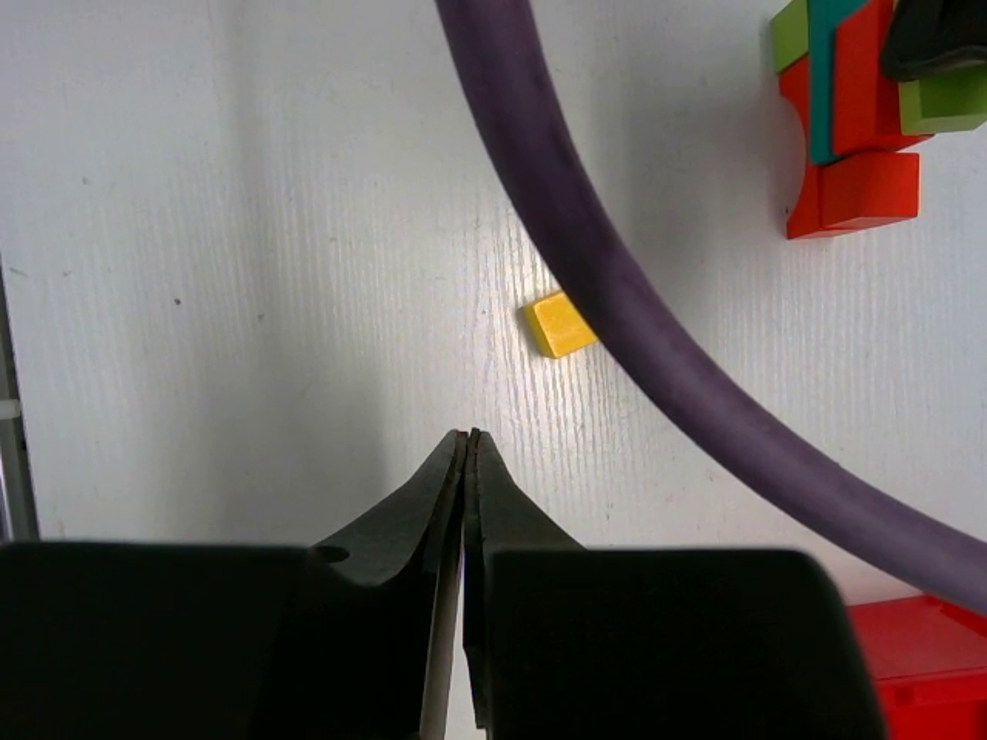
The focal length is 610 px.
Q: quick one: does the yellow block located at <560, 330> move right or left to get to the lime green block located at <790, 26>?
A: right
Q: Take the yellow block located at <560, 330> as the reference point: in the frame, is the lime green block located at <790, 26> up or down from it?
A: up
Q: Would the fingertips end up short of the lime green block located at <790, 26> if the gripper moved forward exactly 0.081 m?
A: Yes
